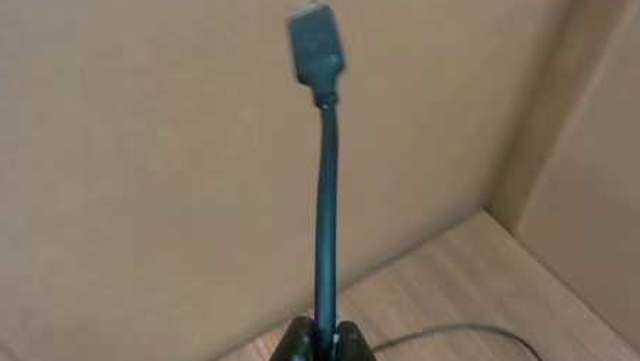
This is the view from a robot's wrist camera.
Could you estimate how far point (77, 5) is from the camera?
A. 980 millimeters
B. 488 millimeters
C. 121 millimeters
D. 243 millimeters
D
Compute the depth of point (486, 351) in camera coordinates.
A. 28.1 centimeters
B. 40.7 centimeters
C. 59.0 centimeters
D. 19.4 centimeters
C
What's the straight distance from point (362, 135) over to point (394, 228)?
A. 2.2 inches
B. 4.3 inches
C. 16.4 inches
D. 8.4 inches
D
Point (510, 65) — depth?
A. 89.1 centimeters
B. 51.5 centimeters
B
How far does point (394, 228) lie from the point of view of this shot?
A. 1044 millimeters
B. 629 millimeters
B
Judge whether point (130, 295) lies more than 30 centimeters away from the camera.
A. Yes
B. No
A
